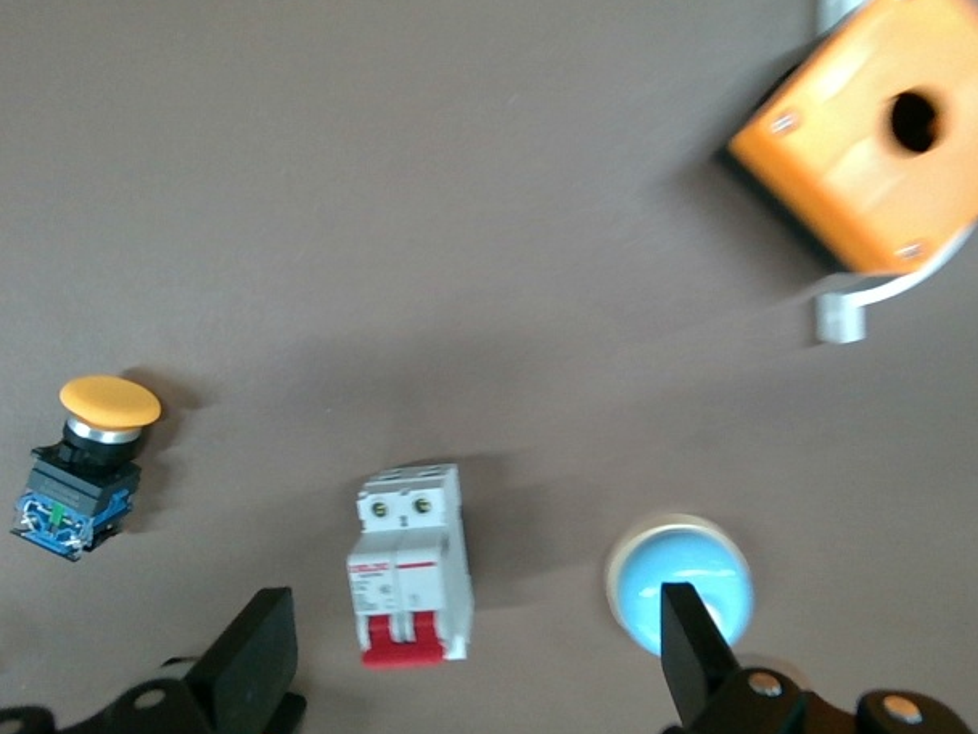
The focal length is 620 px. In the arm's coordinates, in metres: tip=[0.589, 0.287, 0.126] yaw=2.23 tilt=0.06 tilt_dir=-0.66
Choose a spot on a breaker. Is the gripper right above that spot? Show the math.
Breaker: pixel (409, 560)
Spot straight below the gripper: (508, 457)
Gap right in the image ~ -0.035 m
Gap up in the image ~ -0.022 m
Image right, in the arm's axes = (cos(yaw), sin(yaw)) = (cos(2.23), sin(2.23)) = (-0.612, 0.790)
Image up, in the arm's axes = (-sin(yaw), cos(yaw)) = (-0.790, -0.612)
Move = gap right * image right + gap up * image up = -0.035 * (-0.612, 0.790) + (-0.022) * (-0.790, -0.612) = (0.039, -0.014) m
Goal = tip + move = (0.589, 0.287) + (0.039, -0.014) = (0.628, 0.273) m
Distance to move = sqrt(0.039**2 + (-0.014)**2) = 0.041 m
Lined up (within 0.02 m)? 0.041 >= 0.02, so no
